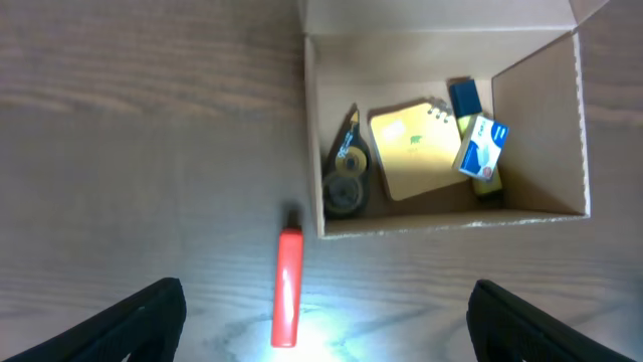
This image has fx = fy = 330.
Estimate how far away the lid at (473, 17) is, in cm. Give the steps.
True span ~ 19.6 cm
Edges: (302, 17), (588, 17)
Span in pixels = 588 - 302 = 286 px
Depth = focal length * true span / span in pixels = 330 * 19.6 / 286 = 22.6 cm
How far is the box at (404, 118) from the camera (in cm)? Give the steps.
True span ~ 19.1 cm
Edges: (307, 118), (583, 118)
Span in pixels = 583 - 307 = 276 px
Depth = focal length * true span / span in pixels = 330 * 19.1 / 276 = 22.8 cm
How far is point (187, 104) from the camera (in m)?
0.303
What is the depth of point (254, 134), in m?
0.307
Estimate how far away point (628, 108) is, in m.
0.336
